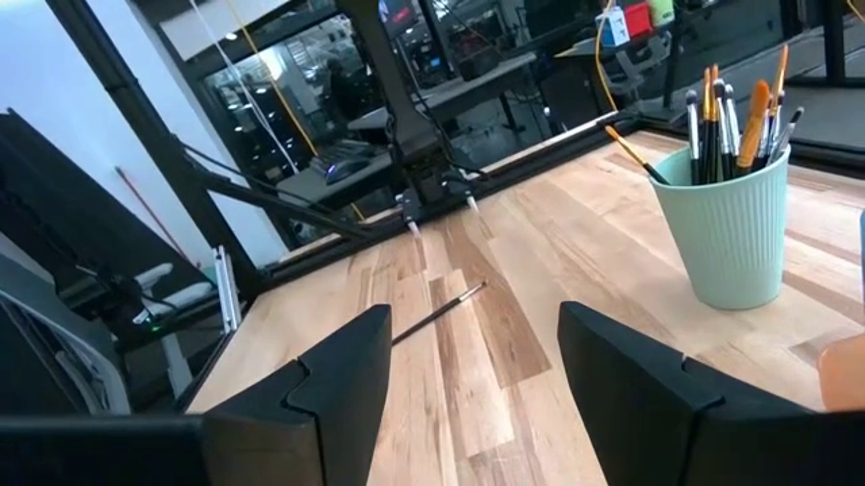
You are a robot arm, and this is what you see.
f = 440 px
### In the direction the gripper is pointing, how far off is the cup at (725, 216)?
0.169 meters.

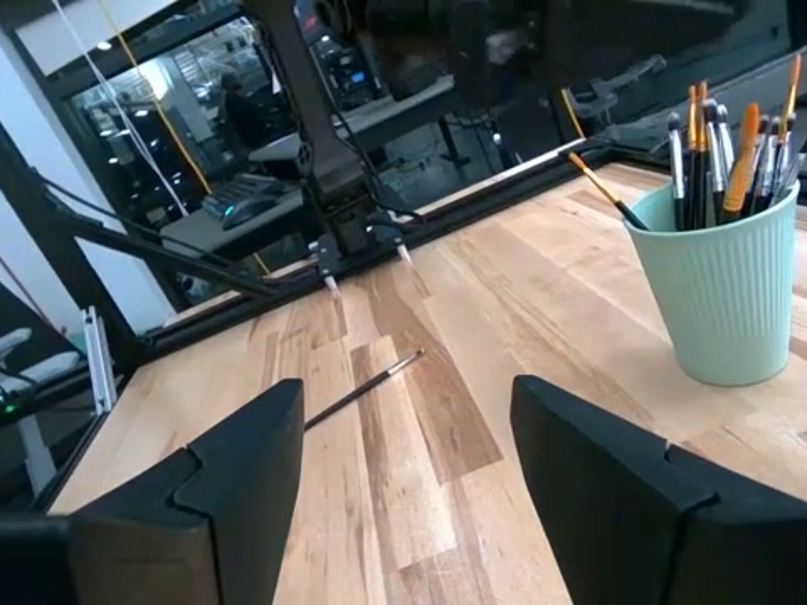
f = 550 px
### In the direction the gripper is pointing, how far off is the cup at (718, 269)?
0.169 meters.

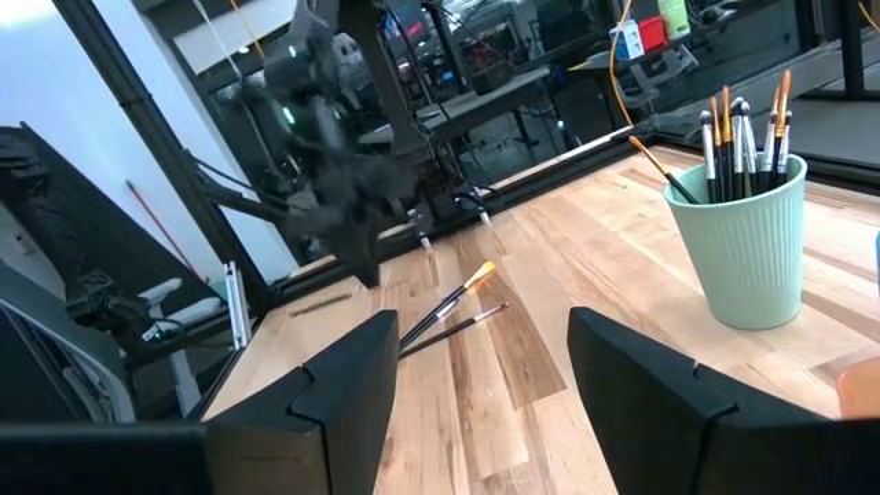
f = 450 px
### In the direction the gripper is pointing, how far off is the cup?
0.168 meters.

